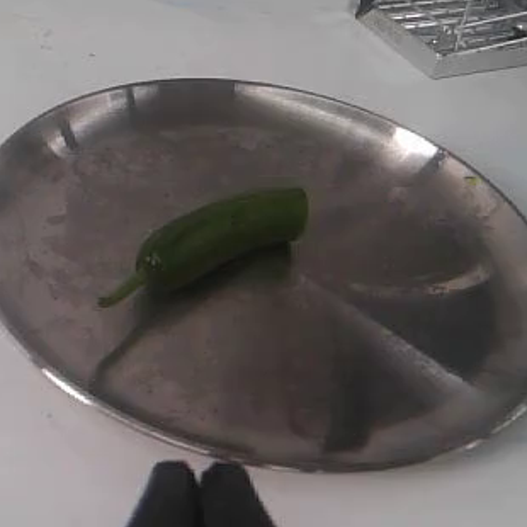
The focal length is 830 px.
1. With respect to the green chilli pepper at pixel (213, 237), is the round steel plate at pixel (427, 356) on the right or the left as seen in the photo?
right
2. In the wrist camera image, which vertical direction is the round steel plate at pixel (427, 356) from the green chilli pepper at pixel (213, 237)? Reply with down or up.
down
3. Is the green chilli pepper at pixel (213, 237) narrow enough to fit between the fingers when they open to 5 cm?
yes
